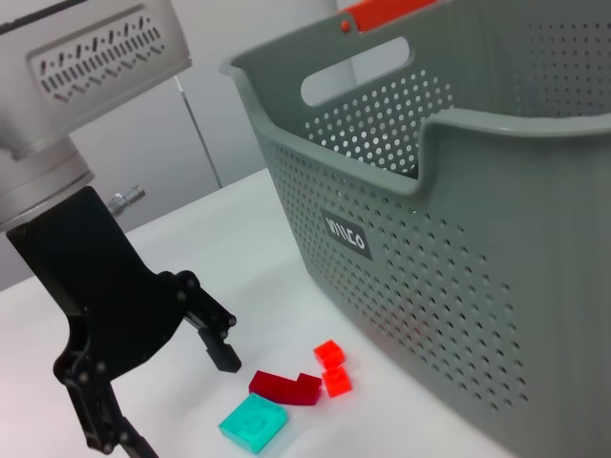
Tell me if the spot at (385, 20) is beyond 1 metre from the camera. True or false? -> false
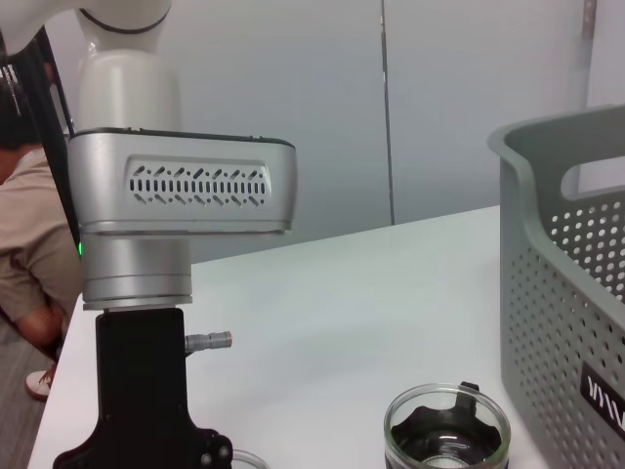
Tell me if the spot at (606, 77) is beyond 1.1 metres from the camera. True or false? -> false
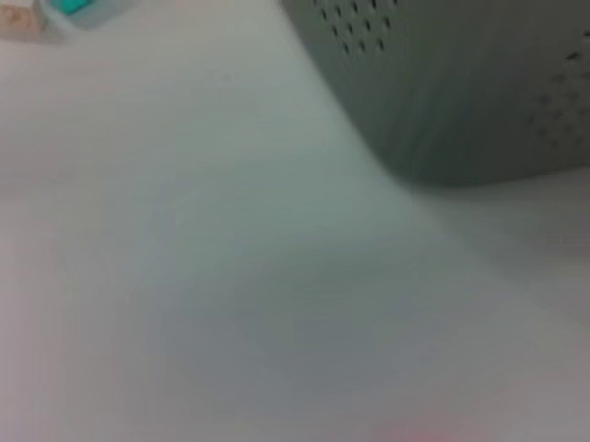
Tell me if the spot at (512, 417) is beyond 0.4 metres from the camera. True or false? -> false
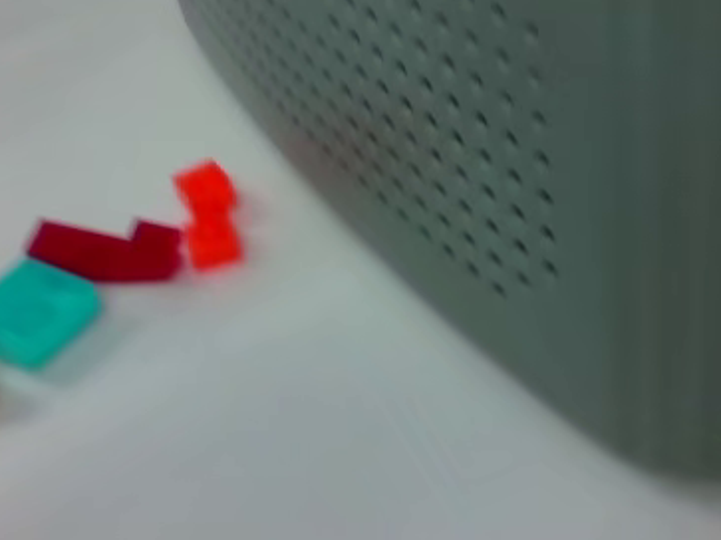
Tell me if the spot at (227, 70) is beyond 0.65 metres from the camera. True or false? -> false
